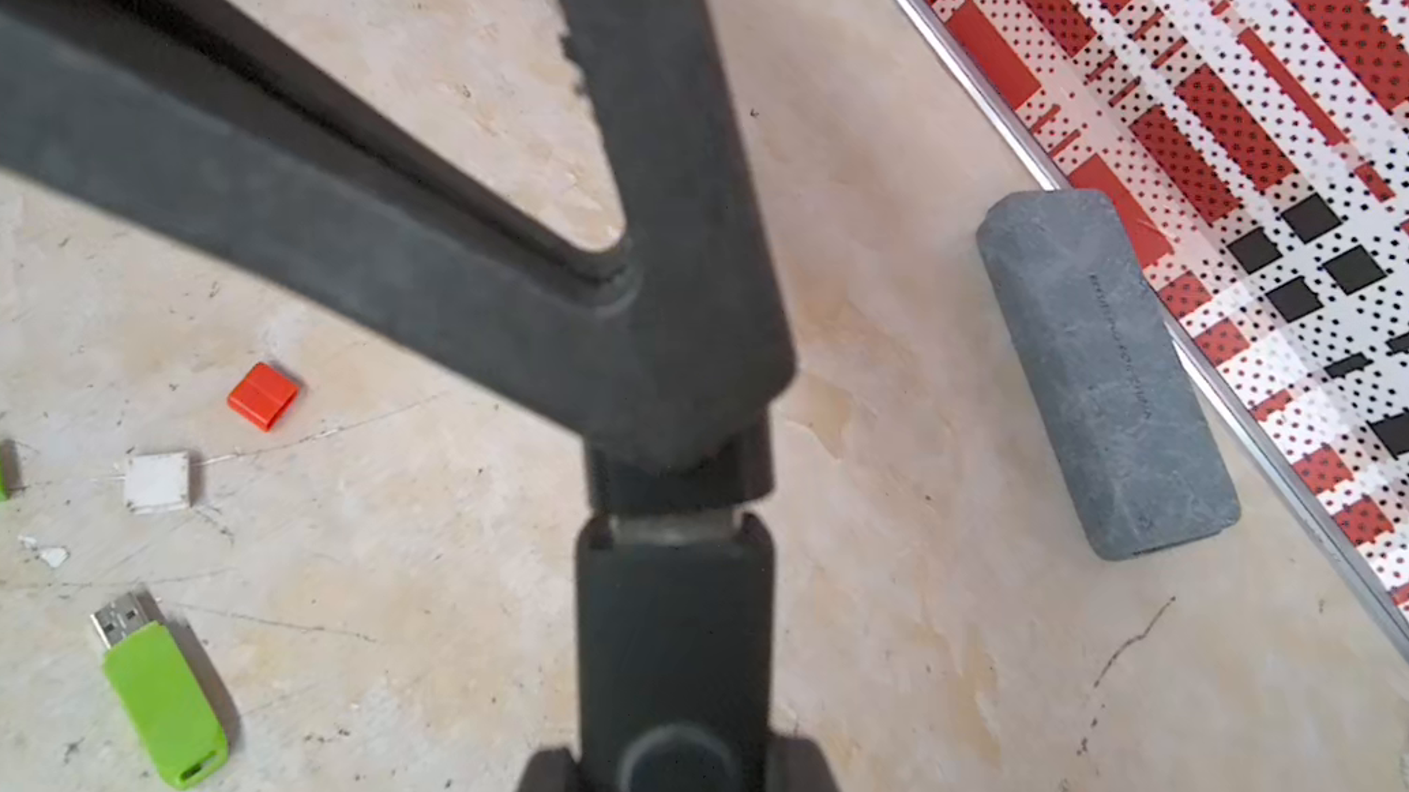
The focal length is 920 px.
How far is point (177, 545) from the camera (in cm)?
29.3
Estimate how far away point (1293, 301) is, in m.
0.483
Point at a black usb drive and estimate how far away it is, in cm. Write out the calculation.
Position in the image: (673, 656)
Edges: (579, 717), (769, 717)
Size in the image = 769 - 579 = 190 px
Real size ~ 1.8 cm
Depth = focal length * real size / size in the image = 920 * 1.8 / 190 = 8.7 cm
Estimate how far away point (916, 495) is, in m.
0.392
